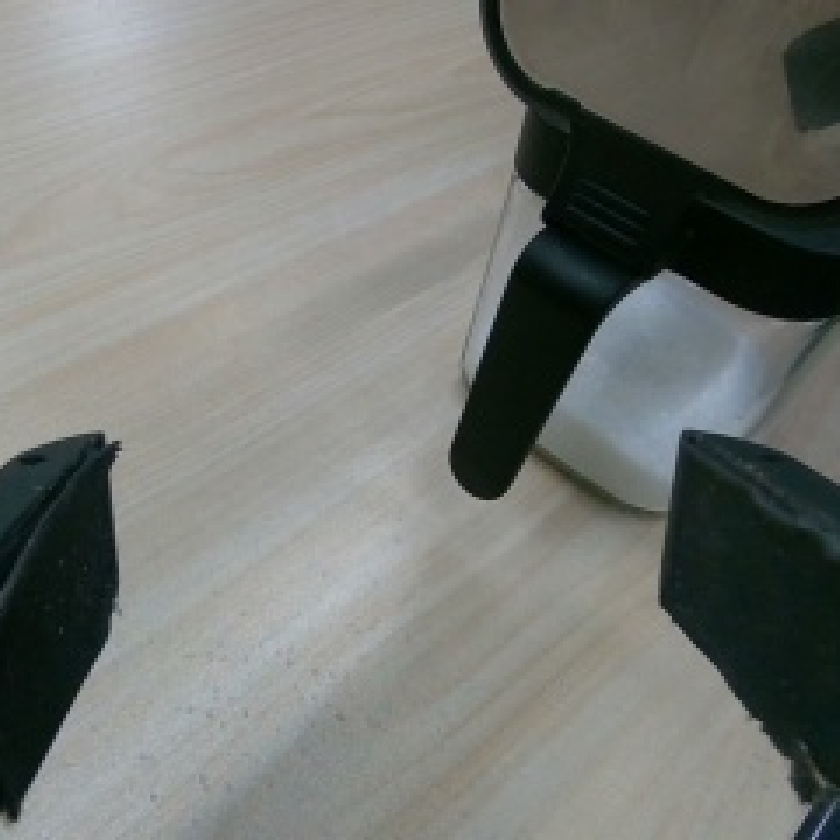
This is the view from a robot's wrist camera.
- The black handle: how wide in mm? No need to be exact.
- ~16 millimetres.
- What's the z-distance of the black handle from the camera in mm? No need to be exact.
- ~131 millimetres.
